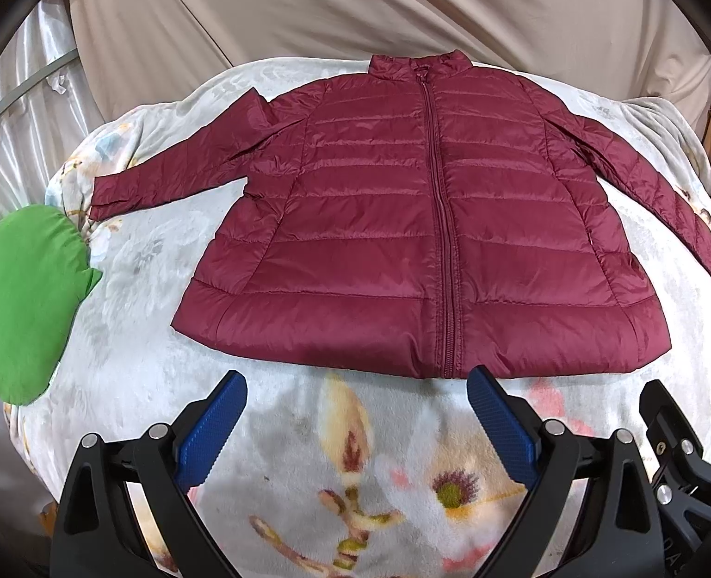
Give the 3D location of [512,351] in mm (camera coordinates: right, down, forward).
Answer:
(118, 47, 187)

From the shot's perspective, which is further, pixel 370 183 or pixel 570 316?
pixel 370 183

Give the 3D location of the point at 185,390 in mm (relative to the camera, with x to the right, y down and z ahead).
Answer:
(-162, 97, 224)

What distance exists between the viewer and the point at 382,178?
0.299 metres

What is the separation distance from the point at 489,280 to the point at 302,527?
0.805 feet

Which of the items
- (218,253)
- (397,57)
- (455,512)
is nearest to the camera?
(455,512)

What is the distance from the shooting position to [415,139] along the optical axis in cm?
32.7

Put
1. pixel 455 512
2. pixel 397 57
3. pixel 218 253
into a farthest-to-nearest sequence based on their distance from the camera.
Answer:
pixel 397 57 > pixel 218 253 > pixel 455 512

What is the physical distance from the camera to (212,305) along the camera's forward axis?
0.772 feet

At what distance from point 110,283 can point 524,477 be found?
50.1 cm

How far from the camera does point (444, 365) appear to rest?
7.53 inches

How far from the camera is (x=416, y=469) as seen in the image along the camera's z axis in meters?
0.170

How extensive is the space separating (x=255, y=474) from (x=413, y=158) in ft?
1.187

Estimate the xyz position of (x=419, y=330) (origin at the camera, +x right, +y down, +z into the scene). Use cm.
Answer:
(4.6, 3.0, 20.2)

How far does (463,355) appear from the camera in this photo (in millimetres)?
192

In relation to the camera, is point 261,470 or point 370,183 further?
point 370,183

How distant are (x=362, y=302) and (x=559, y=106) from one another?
490 mm

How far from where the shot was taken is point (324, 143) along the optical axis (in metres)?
0.356

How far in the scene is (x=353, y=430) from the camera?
0.630ft

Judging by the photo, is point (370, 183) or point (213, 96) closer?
point (370, 183)

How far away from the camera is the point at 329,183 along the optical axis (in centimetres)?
31.0

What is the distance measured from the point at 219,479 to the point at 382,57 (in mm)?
694

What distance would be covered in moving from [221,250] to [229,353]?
0.384 ft
